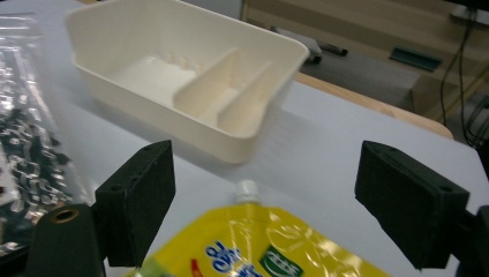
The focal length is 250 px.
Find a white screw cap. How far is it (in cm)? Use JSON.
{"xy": [248, 195], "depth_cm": 21.3}
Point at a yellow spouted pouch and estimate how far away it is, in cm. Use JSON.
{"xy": [247, 240], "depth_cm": 19.4}
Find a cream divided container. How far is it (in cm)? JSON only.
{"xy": [186, 67], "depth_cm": 36.5}
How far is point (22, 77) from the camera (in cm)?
30.8
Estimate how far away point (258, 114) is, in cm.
32.1
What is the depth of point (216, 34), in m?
0.319
